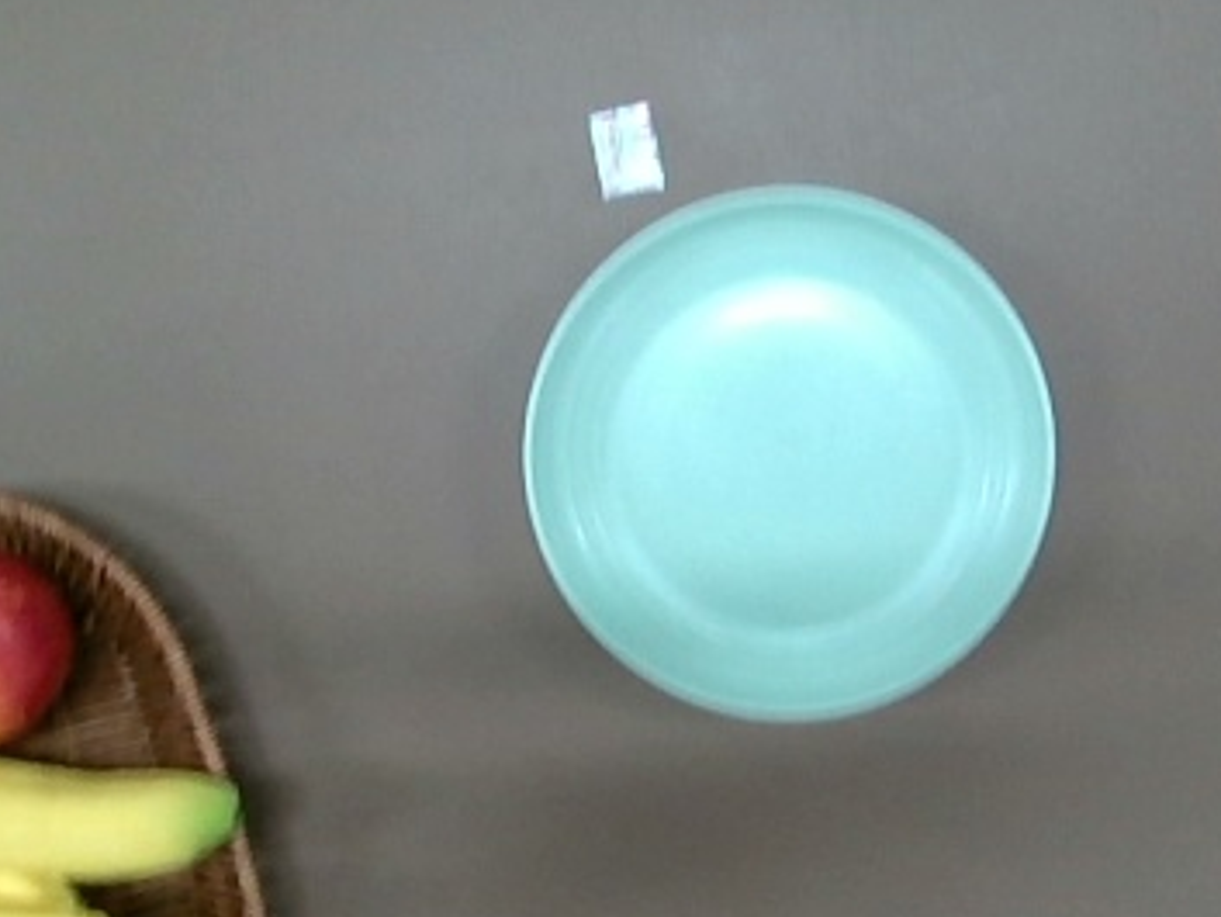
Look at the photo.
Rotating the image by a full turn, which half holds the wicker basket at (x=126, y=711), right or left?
Left
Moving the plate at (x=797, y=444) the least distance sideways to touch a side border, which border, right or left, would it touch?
Right
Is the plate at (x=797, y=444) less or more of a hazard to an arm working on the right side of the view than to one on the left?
More
